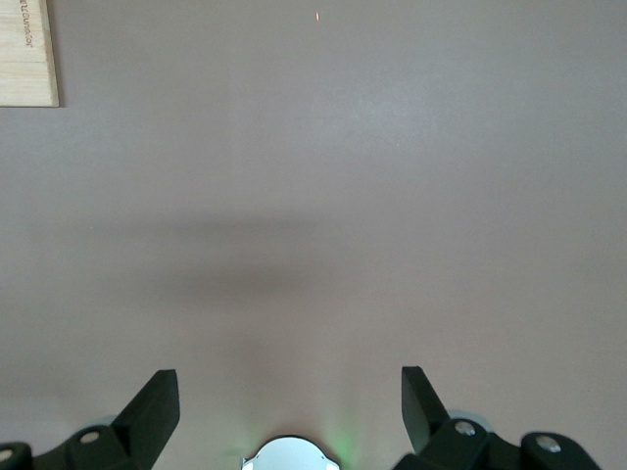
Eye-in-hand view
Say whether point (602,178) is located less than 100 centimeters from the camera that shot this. yep
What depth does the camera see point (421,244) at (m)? 0.644
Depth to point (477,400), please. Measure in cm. 70.5
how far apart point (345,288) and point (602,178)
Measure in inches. 18.1
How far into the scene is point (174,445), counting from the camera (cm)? 73.8
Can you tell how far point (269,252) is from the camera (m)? 0.652
